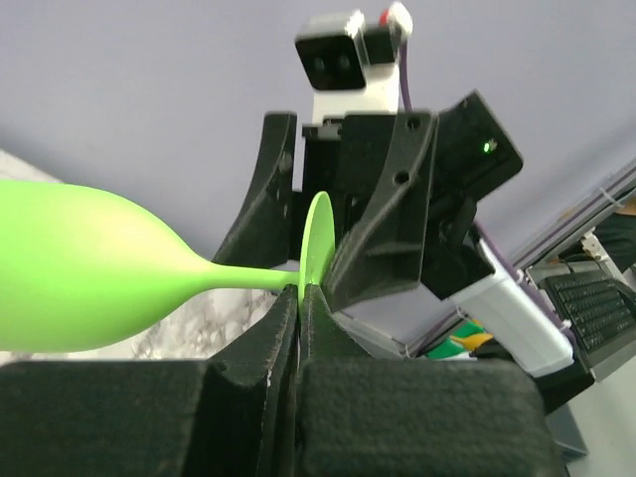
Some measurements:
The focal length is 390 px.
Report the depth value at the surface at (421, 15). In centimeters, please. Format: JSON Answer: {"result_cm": 53}
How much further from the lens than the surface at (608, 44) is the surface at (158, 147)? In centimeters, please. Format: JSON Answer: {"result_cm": 16}
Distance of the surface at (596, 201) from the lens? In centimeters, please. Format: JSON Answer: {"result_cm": 65}
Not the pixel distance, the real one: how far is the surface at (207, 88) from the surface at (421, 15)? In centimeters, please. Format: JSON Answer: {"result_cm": 34}
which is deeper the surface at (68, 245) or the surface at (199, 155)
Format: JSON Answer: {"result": "surface at (199, 155)"}
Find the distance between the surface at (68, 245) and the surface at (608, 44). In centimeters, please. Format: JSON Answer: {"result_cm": 69}
